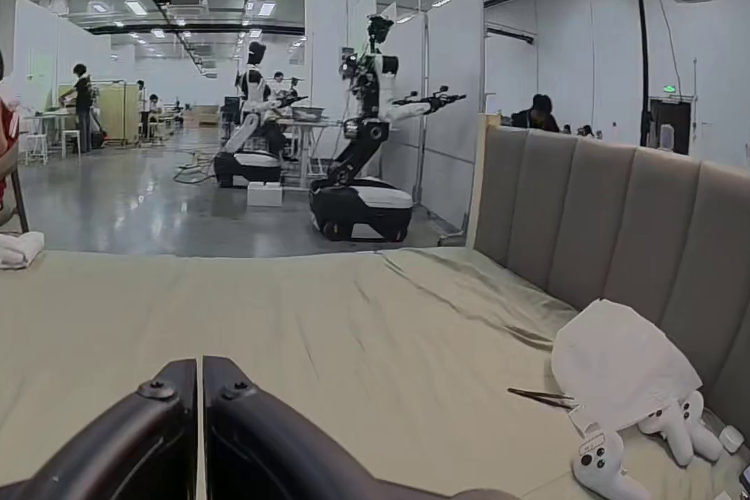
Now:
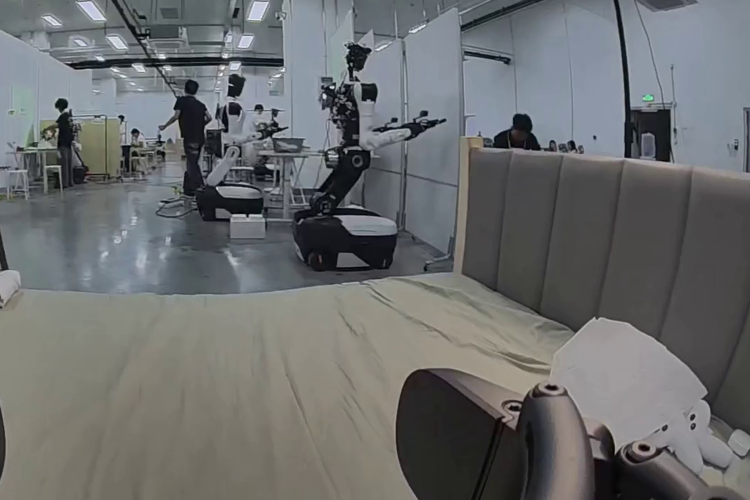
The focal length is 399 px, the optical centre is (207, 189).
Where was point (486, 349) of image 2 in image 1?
[492, 323]
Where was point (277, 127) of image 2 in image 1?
[296, 96]
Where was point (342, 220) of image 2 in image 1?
[359, 191]
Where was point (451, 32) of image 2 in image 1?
[474, 8]
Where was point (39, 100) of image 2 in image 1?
[58, 65]
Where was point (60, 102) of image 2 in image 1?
[78, 67]
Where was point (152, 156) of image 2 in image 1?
[170, 122]
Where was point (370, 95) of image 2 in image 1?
[390, 68]
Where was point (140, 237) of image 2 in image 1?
[156, 202]
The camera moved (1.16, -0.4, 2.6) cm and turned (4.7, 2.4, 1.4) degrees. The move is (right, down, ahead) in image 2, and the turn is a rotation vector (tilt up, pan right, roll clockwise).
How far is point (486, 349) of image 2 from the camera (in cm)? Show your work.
Match in image 1: (492, 323)
Lens distortion: too large to triangulate
Depth ≈ 57.1 cm
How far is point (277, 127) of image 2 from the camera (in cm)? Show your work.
Match in image 1: (296, 96)
Lens distortion: small
Corrected for the turn = (296, 96) rotated by (-4.7, -2.4, -1.4) degrees = (276, 129)
Disparity in y = 129 - 127 = 2 px, too small to triangulate
Depth ≈ 423.4 cm
